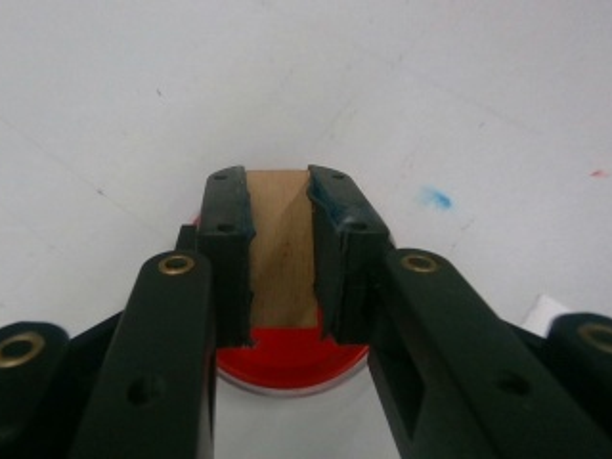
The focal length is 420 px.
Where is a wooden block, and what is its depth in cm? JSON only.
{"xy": [284, 303], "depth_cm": 10.3}
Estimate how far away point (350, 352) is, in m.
0.135
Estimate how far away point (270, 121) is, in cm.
18.1
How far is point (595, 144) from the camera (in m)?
0.161
